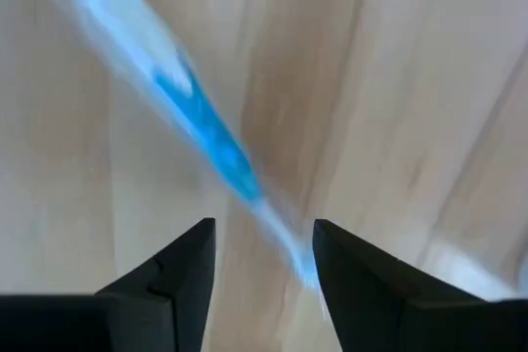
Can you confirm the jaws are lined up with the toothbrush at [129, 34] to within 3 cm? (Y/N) N.
